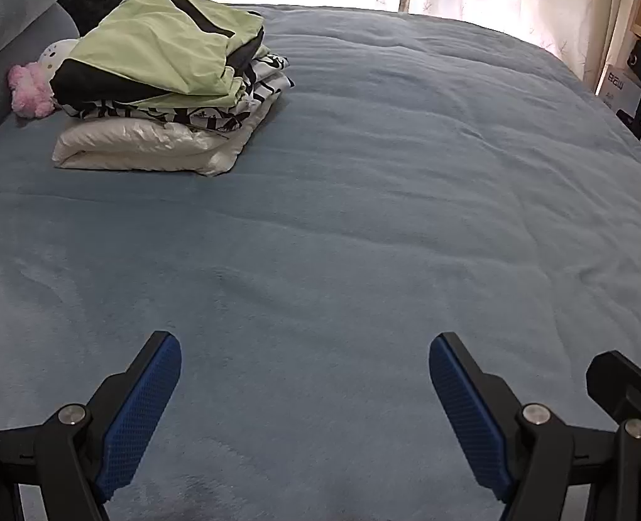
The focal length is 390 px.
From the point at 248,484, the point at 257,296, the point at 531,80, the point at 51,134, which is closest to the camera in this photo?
the point at 248,484

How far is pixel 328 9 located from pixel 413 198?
41.89 inches

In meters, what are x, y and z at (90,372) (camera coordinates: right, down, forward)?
(-0.248, 0.127, 0.356)

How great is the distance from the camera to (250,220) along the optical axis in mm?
515

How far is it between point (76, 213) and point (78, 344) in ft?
0.760

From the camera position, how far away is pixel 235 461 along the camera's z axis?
0.321 metres

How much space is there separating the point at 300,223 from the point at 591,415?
447 millimetres

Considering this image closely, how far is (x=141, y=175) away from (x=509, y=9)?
4.960 feet

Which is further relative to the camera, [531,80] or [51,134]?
[531,80]

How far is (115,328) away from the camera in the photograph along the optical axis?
39.7 cm

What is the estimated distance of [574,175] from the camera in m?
0.644

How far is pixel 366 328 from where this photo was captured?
0.422m

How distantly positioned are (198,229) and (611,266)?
0.639 metres

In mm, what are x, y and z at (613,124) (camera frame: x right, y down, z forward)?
(854, -371, 829)

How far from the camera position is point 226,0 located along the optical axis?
51.44 inches

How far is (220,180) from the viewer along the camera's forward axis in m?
0.564

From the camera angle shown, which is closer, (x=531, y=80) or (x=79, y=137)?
(x=79, y=137)

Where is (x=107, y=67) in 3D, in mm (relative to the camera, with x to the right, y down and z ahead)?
(-314, -280, 456)

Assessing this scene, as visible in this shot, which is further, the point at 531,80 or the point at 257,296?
the point at 531,80

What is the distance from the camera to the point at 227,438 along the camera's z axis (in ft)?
1.098

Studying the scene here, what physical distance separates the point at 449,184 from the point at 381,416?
0.387m

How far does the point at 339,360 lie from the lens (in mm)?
397

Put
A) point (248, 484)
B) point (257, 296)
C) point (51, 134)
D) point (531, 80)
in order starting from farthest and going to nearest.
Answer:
point (531, 80), point (51, 134), point (257, 296), point (248, 484)
